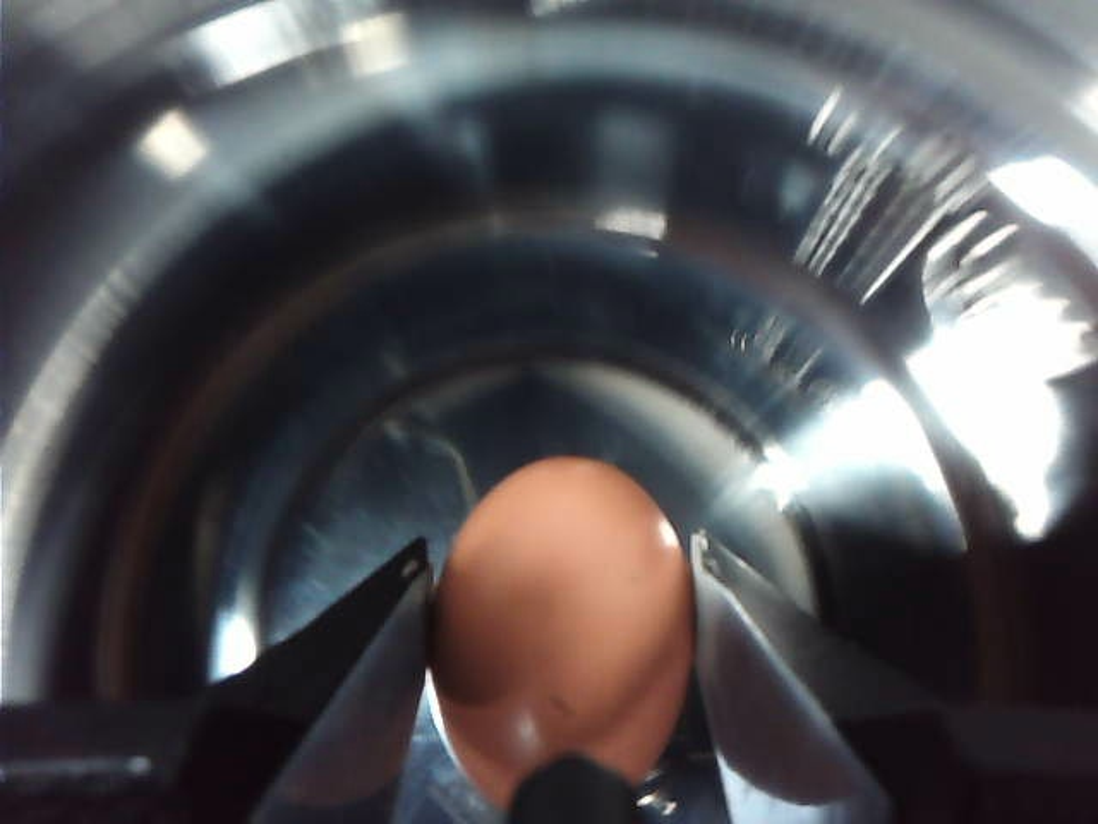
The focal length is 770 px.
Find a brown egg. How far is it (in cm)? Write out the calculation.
Location: (561, 639)
Opposite edges: (433, 649), (692, 602)
Apparent span = √((692 − 433)² + (649 − 602)²) = 263 px
True span ≈ 4.1 cm
Distance = focal length × true span / apparent span = 770 × 4.1 / 263 = 12.0 cm
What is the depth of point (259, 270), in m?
0.17
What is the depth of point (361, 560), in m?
0.19
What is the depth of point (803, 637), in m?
0.10
